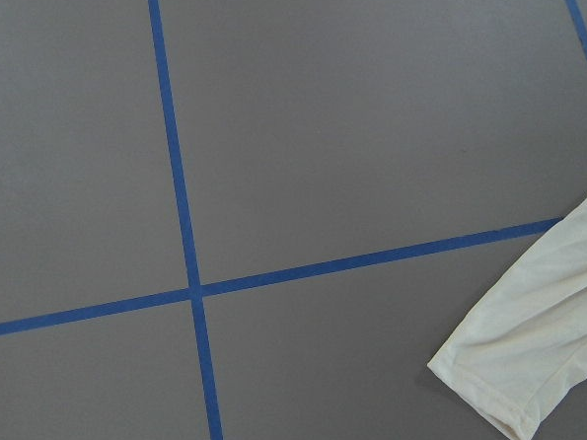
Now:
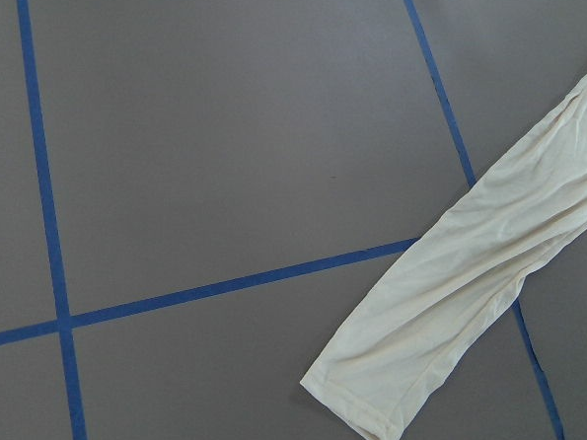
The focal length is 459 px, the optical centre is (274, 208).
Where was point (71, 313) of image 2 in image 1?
[202, 282]
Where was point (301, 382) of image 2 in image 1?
[428, 364]
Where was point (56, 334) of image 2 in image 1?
[188, 302]
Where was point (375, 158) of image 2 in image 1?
[512, 130]
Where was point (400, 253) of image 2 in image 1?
[538, 234]
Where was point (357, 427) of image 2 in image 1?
[488, 415]
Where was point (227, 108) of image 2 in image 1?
[350, 78]
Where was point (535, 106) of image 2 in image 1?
out of view
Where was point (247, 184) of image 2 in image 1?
[371, 159]
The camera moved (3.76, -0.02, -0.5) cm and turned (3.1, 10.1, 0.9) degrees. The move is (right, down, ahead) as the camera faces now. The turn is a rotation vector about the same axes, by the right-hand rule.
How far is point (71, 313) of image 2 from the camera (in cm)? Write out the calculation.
Same point in image 1: (202, 282)
Lens distortion: small
With the camera's turn undone = (202, 282) rotated by (-3.1, -10.1, -0.9) degrees = (116, 314)
Parallax in x = 116 - 71 = 45 px
Pixels from centre = 116 - 274 = -158 px
Depth = (focal length * move right - pixels from centre * move ahead) / parallax = (459 * 3.76 - (-158) * (-0.5)) / 45 = (1725.84 - 79) / 45 = 1646.84 / 45 = 36.6 cm
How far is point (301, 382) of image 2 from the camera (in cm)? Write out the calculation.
Same point in image 1: (428, 364)
Lens distortion: small
With the camera's turn undone = (428, 364) rotated by (-3.1, -10.1, -0.9) degrees = (347, 383)
Parallax in x = 347 - 301 = 46 px
Pixels from centre = 347 - 274 = 73 px
Depth = (focal length * move right - pixels from centre * move ahead) / parallax = (459 * 3.76 - 73 * (-0.5)) / 46 = (1725.84 - (-36.5)) / 46 = 1762.34 / 46 = 38.3 cm
